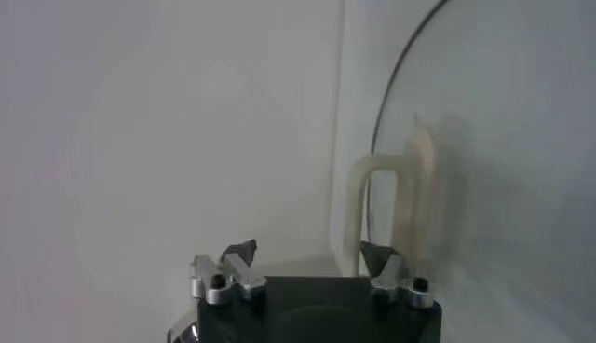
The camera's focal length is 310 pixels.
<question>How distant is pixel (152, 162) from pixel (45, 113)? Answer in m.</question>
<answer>0.158</answer>
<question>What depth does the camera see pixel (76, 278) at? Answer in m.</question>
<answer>0.522</answer>
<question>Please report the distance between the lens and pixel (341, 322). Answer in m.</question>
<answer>0.133</answer>
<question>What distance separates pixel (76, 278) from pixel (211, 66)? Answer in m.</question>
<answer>0.429</answer>
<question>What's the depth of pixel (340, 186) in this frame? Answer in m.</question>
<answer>0.452</answer>
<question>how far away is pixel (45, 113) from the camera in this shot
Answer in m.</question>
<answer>0.435</answer>
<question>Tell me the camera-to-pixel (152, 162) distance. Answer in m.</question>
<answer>0.475</answer>
